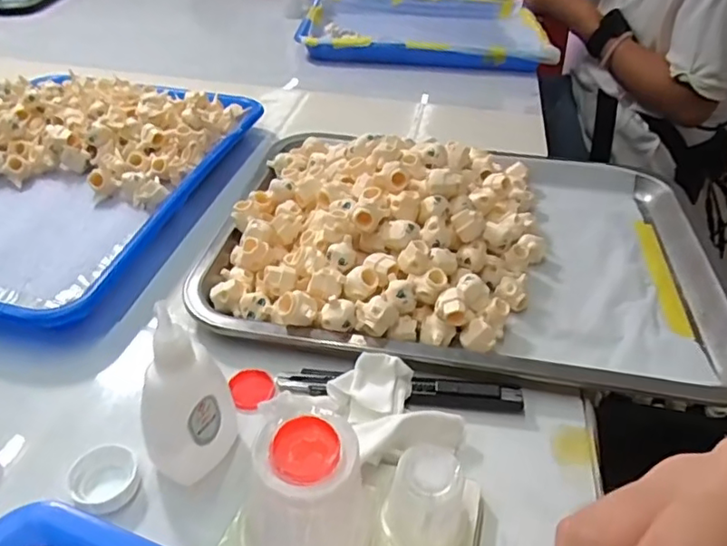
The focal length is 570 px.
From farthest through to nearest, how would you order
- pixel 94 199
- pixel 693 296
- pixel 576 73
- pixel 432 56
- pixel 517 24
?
pixel 576 73 > pixel 517 24 > pixel 432 56 > pixel 94 199 > pixel 693 296

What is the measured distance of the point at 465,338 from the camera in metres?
0.340

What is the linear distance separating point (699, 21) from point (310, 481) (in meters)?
0.848

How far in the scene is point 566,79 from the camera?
1062mm

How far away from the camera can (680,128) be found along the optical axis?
2.988ft

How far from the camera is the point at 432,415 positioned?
0.286 meters

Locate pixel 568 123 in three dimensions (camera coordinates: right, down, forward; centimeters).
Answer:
(35.2, -25.6, 97.7)

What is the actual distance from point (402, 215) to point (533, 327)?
112mm

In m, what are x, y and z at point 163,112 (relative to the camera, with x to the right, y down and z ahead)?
(-0.177, -0.141, 0.503)

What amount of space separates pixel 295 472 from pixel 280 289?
0.162 m

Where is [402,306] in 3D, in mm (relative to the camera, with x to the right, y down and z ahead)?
(23, 20, 338)

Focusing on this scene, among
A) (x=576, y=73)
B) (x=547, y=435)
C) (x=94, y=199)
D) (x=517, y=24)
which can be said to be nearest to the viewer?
(x=547, y=435)

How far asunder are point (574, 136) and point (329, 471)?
2.975 ft

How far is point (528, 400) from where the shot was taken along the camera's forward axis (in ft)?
1.060

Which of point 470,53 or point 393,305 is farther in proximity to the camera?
point 470,53

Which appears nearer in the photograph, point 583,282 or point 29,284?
point 29,284

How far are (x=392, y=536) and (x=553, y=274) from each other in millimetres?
233

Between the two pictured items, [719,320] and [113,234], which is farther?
[113,234]

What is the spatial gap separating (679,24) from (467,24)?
295mm

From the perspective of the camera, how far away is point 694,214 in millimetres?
1020

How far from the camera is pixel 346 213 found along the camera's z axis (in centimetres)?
37.4

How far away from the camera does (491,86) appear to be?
0.720m

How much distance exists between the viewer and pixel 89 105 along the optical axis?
51.5 centimetres
